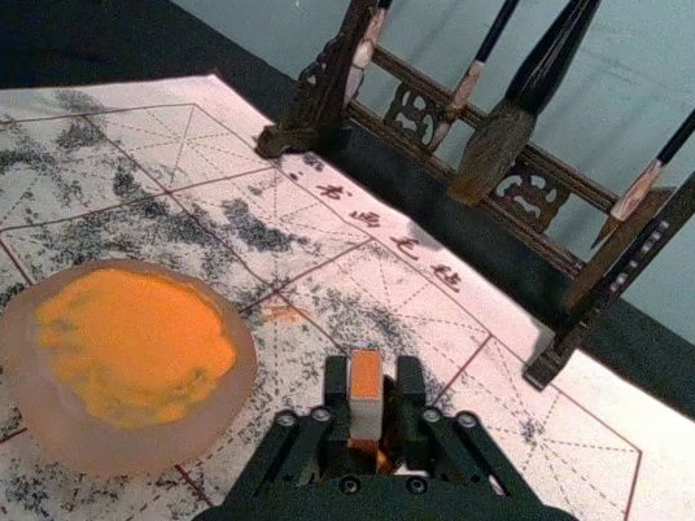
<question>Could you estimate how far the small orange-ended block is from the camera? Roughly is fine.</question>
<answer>15 centimetres</answer>
